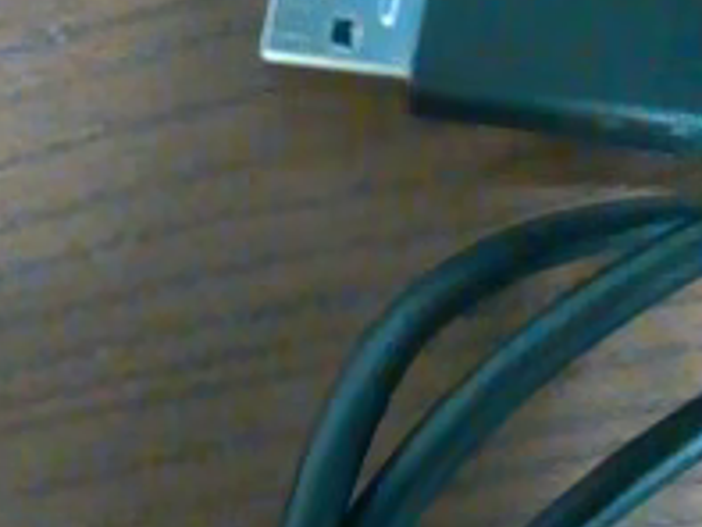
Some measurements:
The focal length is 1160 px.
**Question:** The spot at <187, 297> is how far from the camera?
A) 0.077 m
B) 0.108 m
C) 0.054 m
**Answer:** B)

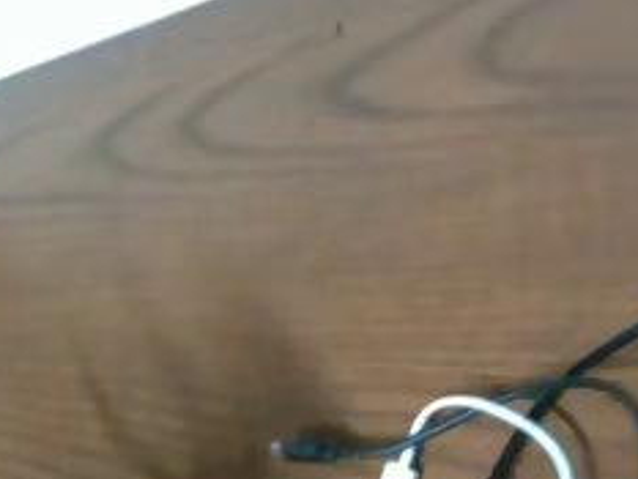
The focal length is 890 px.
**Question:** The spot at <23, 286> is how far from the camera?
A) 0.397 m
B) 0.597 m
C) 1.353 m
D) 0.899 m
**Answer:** B)

